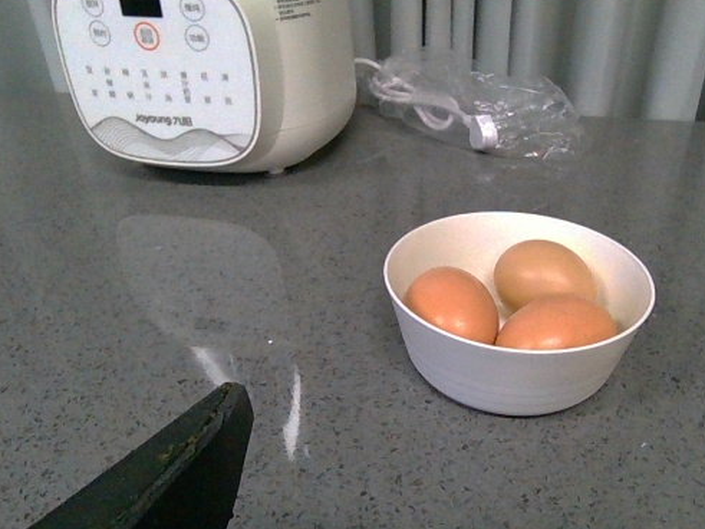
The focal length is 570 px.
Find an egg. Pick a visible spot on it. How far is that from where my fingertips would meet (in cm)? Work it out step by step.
Where the fingertips would meet: pixel (471, 401), depth ≈ 10.0 cm
Egg: pixel (445, 295), depth ≈ 24.8 cm
Forward = object depth − fingertip depth = 24.8 − 10.0 = 14.8 cm
Right of the fingertips ≈ 0.1 cm
Down from the fingertips ≈ -1.3 cm
Total distance = √(forward² + right² + down²) = √(14.8² + 0.1² + (-1.3)²) = 14.9 cm
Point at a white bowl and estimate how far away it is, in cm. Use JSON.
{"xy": [487, 377], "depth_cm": 22.0}
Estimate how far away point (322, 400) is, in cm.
24.9
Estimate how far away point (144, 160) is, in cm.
43.5
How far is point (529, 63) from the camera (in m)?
0.630
